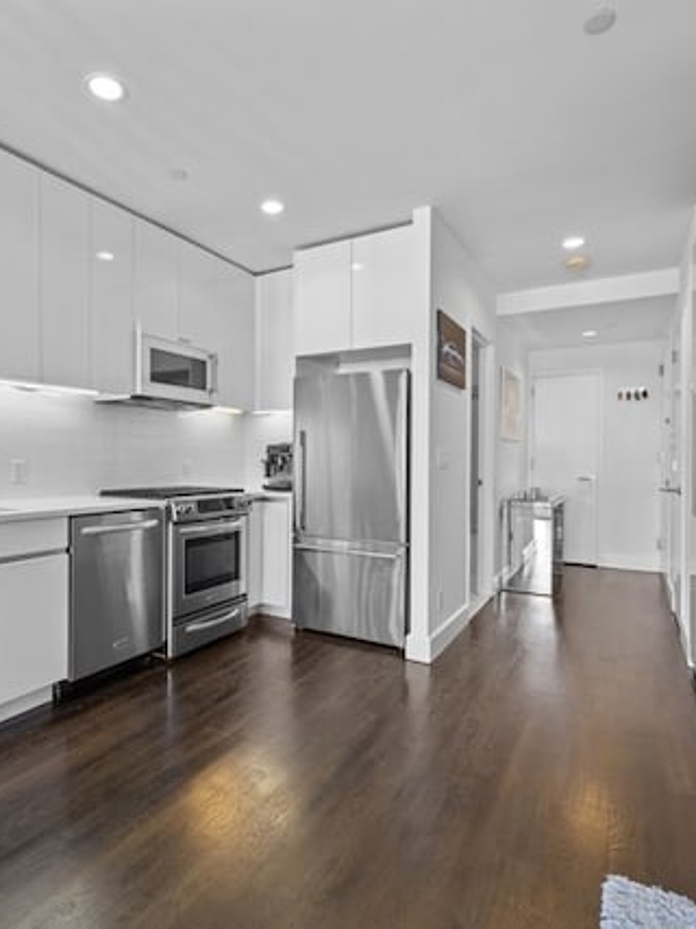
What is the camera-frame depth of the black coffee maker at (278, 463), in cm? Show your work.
Opposite edges: (278, 442), (277, 490)
Actual size across the view: about 37.3 cm
Apparent size = sqrt((278 - 277)^2 + (490 - 442)^2) = 48 px
Focal length: about 570 px
Distance from the camera = focal length * actual size / apparent size = 570 * 37.3 / 48 = 442.9 cm
